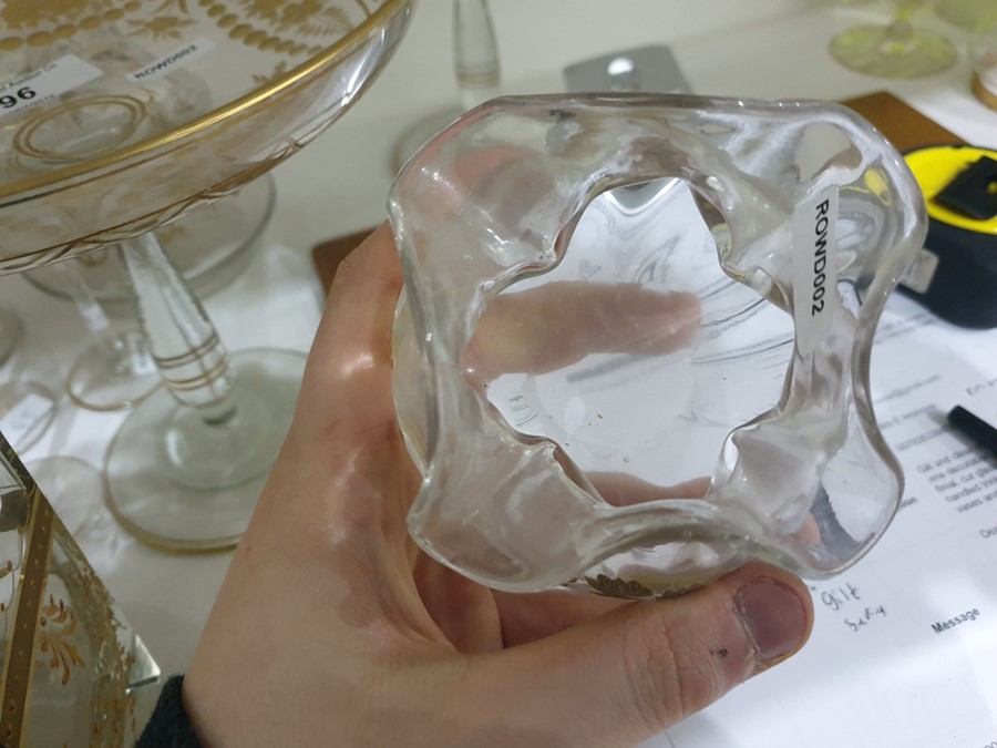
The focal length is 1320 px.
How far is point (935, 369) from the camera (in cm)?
29.7
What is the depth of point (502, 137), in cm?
21.3
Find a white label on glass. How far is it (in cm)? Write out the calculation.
Position in the image: (815, 268)
Endpoints: (809, 352), (820, 193)
Size in the image = √((820 - 809)² + (352 - 193)²) = 159 px
Physical size ≈ 2.5 cm
Depth = focal length · physical size / size in the image = 1320 · 2.5 / 159 = 20.8 cm
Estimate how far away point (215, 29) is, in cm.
28.9
